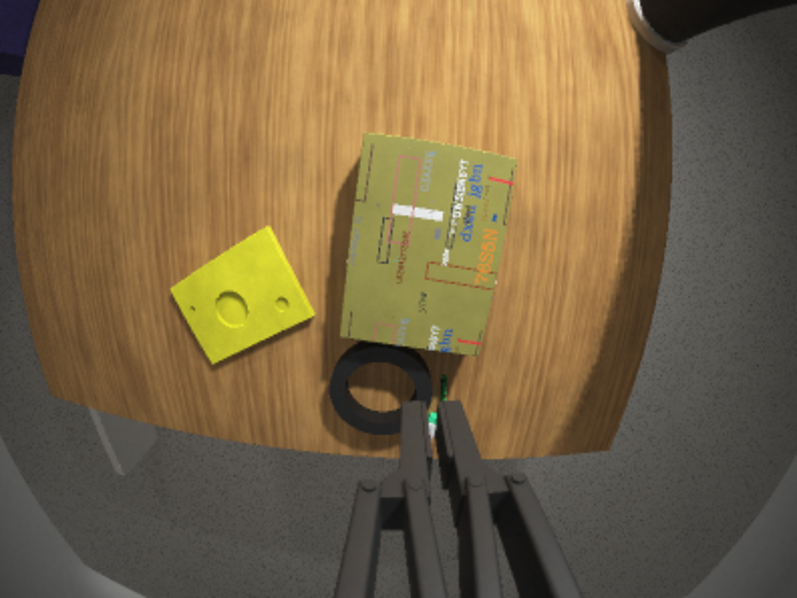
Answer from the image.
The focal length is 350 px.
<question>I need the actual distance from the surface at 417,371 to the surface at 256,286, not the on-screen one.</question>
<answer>18.7 centimeters.</answer>
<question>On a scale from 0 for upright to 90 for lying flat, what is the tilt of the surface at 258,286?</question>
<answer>90 deg.</answer>
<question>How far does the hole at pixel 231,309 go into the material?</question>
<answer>0.6 centimeters.</answer>
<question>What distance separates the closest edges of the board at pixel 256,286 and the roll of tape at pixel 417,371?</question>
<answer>5.1 centimeters.</answer>
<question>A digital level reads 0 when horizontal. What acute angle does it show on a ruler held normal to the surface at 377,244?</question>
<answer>90 deg.</answer>
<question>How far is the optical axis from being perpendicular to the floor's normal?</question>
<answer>74 deg.</answer>
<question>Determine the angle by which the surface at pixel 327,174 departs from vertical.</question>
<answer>90 deg.</answer>
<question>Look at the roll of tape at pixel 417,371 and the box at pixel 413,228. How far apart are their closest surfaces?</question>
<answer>1.1 centimeters.</answer>
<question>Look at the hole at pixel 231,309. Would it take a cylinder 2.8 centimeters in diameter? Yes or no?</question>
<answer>Yes.</answer>
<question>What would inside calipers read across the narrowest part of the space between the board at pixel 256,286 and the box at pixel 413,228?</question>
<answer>3.4 centimeters.</answer>
